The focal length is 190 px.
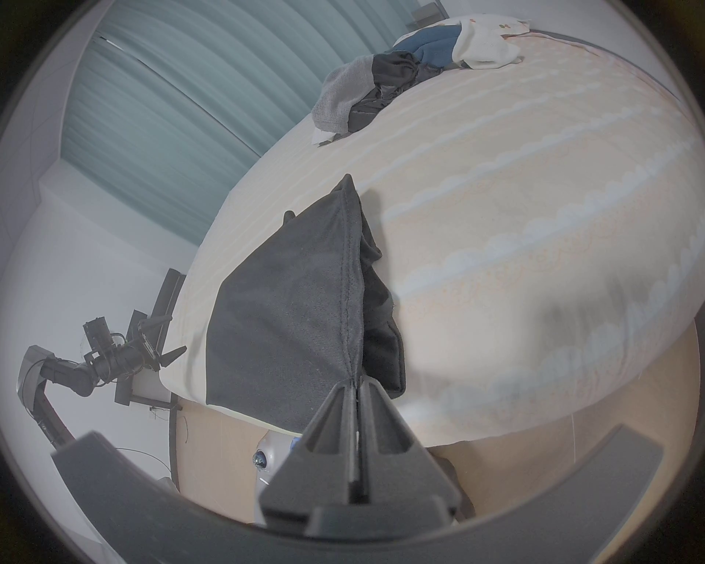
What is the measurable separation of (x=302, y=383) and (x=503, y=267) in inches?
6.01

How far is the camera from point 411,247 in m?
0.139

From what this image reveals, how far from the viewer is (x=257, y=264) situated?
0.220 m

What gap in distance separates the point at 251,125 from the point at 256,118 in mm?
80

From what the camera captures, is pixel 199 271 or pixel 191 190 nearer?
pixel 199 271

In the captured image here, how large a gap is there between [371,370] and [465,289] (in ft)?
0.244

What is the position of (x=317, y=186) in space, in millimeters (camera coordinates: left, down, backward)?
(55, -154, -283)

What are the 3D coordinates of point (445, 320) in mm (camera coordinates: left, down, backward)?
(-55, 22, -105)

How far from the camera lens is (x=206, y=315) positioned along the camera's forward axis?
1.233 feet

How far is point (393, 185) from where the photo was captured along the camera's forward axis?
0.182 m

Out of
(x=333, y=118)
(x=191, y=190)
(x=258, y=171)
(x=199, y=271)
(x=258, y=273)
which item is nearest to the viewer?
(x=258, y=273)

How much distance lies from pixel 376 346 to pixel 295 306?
77 millimetres

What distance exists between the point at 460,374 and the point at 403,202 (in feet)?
0.474

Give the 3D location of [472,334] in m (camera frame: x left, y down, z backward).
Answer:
(-0.067, 0.028, -0.093)

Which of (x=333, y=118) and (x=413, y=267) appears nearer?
(x=413, y=267)

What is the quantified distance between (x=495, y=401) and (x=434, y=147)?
231mm

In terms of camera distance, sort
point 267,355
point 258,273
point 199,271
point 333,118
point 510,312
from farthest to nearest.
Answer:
point 199,271 > point 333,118 > point 258,273 > point 267,355 > point 510,312

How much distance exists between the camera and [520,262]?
0.089 m

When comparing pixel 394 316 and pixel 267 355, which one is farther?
pixel 267 355

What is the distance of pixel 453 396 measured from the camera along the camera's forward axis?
0.286 ft

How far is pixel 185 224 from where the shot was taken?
181.2cm

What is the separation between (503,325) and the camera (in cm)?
8.5

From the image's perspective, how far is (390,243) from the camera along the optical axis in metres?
0.153
